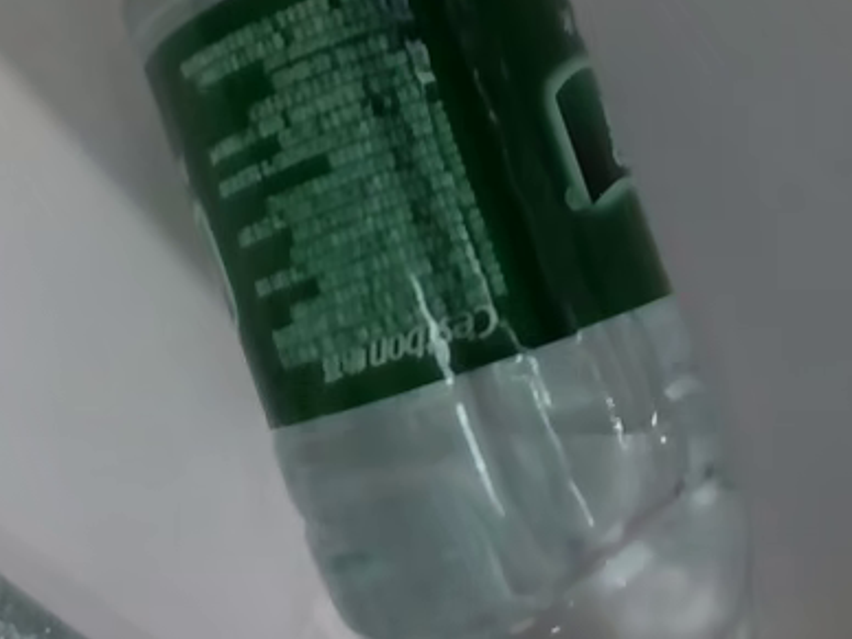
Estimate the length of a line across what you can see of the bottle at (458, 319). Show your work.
Physical size ≈ 5.5 cm
Edge pixels: (259, 387), (654, 254)
Size in the image = √((654 - 259)² + (387 - 254)²) = 417 px
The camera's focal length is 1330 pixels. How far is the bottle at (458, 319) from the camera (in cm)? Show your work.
Distance from the camera = focal length · physical size / size in the image = 1330 · 5.5 / 417 = 17.5 cm
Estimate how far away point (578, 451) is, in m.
0.16
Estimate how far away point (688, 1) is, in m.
0.24
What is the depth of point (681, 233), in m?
0.23
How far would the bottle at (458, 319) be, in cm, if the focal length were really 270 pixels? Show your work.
Distance from the camera = focal length · physical size / size in the image = 270 · 5.5 / 417 = 3.6 cm
